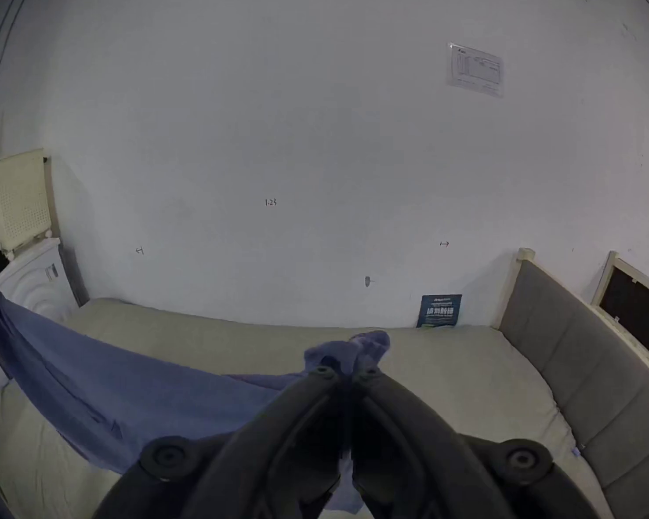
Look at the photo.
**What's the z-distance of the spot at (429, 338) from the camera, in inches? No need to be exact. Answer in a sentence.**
From the viewpoint of this photo, the spot at (429, 338) is 33 in away.

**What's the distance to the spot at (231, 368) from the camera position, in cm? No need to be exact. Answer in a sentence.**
The distance from the camera to the spot at (231, 368) is 72 cm.

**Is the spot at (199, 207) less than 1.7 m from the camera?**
yes

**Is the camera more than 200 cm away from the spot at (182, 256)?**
no

